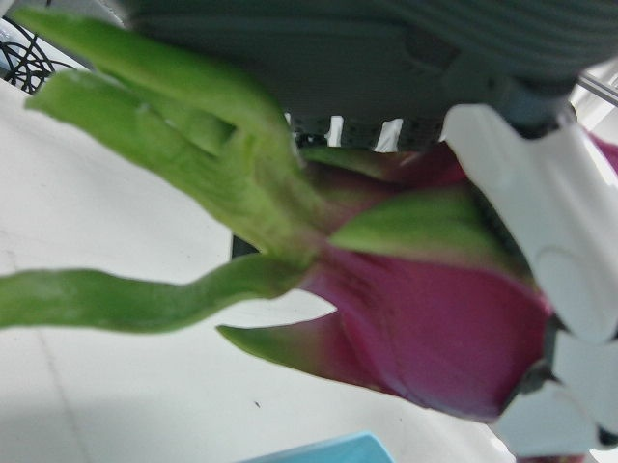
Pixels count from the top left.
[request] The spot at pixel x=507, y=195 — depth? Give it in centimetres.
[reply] ~7.6 centimetres
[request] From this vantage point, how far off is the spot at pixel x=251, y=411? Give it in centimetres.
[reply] ~44.0 centimetres
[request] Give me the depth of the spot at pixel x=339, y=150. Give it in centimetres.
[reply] ~11.2 centimetres
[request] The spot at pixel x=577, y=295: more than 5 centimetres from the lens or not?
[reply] Yes
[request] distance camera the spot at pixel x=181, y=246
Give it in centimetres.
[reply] ~62.2 centimetres
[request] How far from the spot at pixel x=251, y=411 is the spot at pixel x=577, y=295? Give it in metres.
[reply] ~0.417 metres
